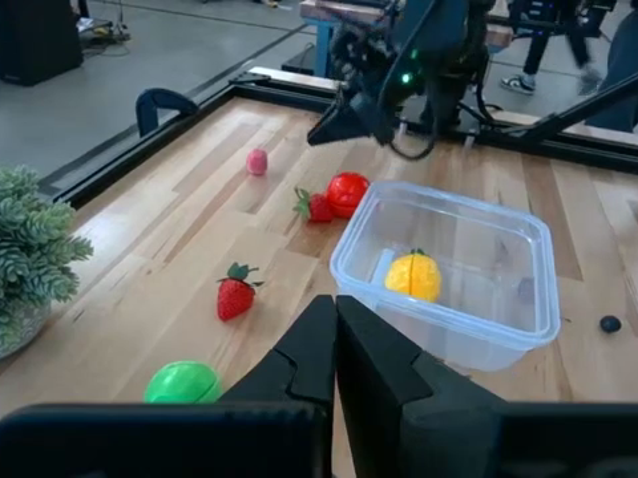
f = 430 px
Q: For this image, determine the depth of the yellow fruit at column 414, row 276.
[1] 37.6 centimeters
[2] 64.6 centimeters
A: 1
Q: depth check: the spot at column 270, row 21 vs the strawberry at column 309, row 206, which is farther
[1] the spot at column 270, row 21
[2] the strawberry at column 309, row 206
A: 1
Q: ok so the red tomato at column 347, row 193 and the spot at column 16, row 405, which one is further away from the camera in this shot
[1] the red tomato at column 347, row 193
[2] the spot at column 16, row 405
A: 1
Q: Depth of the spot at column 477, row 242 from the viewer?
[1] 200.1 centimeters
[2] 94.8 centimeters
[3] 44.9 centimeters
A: 3
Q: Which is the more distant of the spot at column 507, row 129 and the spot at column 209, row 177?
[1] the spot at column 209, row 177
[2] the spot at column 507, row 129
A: 2
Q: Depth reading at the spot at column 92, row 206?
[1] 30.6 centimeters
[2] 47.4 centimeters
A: 2
